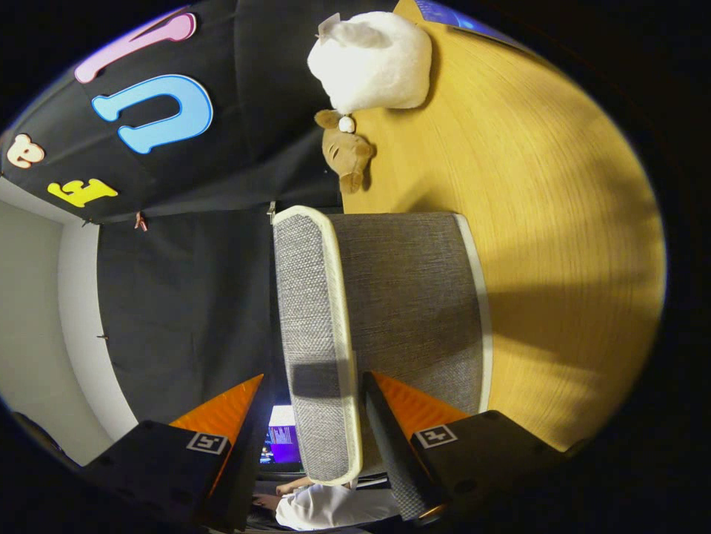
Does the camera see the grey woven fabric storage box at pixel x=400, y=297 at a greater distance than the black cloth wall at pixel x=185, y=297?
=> no
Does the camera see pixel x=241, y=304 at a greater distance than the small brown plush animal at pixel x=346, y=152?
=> yes
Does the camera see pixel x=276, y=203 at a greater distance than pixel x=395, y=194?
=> yes
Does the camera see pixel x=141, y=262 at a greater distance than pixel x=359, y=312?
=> yes
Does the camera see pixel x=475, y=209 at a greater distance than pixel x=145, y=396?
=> no
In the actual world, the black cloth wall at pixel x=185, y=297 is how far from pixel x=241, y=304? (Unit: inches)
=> 12
